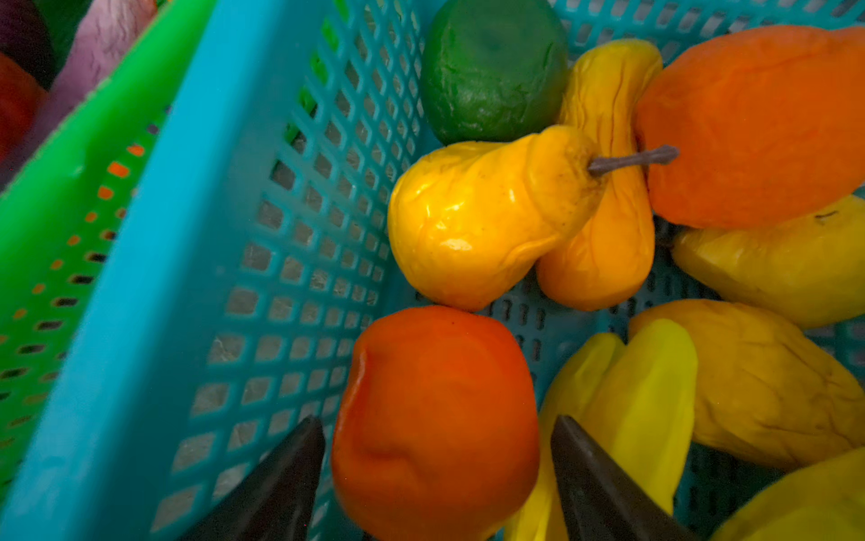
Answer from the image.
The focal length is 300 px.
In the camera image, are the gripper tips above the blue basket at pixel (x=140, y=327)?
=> No.
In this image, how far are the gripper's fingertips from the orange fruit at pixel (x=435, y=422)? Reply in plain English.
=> The fingertips are 18 mm from the orange fruit at pixel (x=435, y=422).
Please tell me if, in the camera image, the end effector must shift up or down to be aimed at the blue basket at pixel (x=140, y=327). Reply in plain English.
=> The gripper should go up.
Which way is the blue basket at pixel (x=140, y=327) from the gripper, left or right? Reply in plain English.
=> The answer is left.
